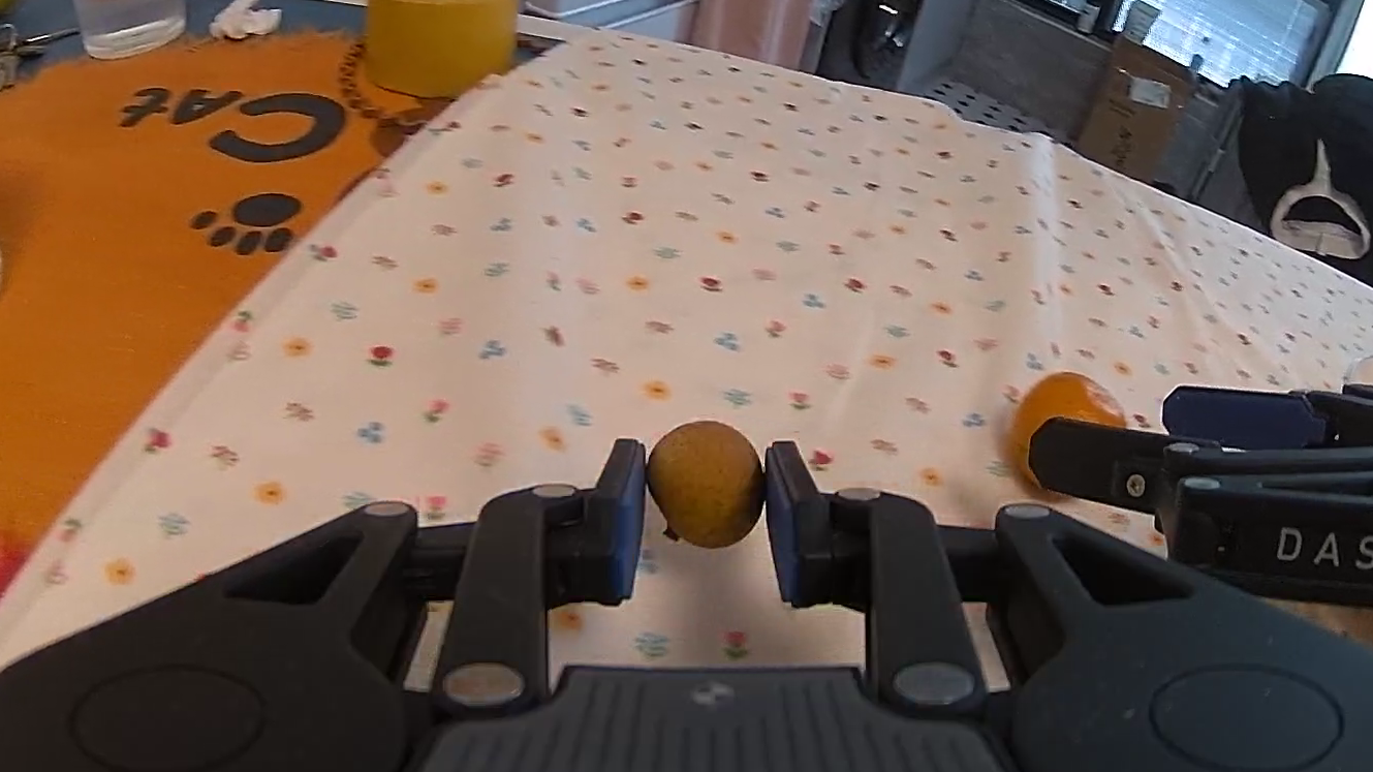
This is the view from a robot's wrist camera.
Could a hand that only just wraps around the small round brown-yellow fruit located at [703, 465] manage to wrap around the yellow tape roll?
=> no
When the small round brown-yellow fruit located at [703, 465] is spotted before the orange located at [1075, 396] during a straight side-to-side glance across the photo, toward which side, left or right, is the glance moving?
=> right
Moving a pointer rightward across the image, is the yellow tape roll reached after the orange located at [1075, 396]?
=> no
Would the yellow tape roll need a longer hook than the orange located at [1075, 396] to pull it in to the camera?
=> yes
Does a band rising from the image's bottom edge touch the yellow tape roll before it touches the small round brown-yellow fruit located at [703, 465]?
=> no
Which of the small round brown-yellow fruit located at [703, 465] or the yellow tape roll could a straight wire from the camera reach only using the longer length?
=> the yellow tape roll
